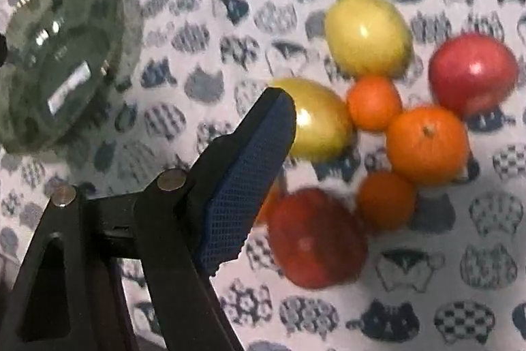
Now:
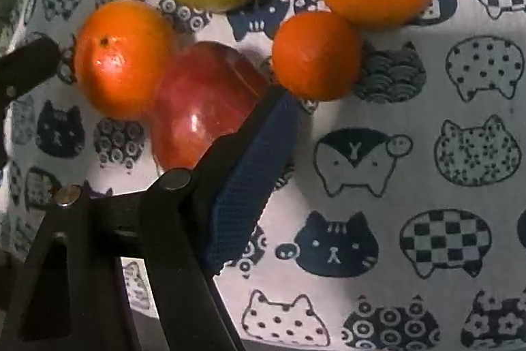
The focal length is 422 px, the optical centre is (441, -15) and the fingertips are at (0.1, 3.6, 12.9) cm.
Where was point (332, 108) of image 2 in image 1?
[392, 235]
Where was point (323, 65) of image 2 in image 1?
[390, 207]
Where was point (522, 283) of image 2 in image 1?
[513, 350]
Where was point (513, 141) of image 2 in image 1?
[512, 261]
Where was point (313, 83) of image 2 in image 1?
[382, 218]
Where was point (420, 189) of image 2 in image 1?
[449, 288]
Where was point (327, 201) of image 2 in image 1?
[384, 293]
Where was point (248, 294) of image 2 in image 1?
out of view
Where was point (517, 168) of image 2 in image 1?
[514, 278]
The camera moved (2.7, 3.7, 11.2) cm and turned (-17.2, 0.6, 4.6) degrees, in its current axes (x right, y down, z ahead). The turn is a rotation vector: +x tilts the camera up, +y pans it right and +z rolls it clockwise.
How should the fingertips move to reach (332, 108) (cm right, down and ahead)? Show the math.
In image 1: (392, 235)
Lens distortion: significant, but it mostly cancels in the depth
Without the rotation = (392, 235) rotated by (17.2, -0.6, -4.6) degrees = (407, 89)
Disparity in x = 407 - 332 = 75 px
Pixels from centre = 407 - 441 = -34 px
Depth = (focal length * move right - pixels from centre * move ahead) / disparity = (422 * 2.7 - (-34) * 11.2) / 75 = (1139.4 - (-380.8)) / 75 = 1520.2 / 75 = 20.3 cm
Right of the camera: about -5.5 cm
Down from the camera: about 6.3 cm
Offset = (right, down, depth) - fingertips = (-5.5, 6.3, 20.3) - (0.1, 3.6, 12.9) = (-5.6, 2.7, 7.4) cm
Between the fingers? no
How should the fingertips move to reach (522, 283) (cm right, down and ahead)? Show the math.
In image 1: (513, 350)
Lens distortion: too large to triangulate
Estimated depth: about 15.2 cm
Right of the camera: about 3.6 cm
Down from the camera: about 13.4 cm
Offset = (right, down, depth) - fingertips = (3.6, 13.4, 15.2) - (0.1, 3.6, 12.9) = (3.5, 9.8, 2.3) cm
Between the fingers? no
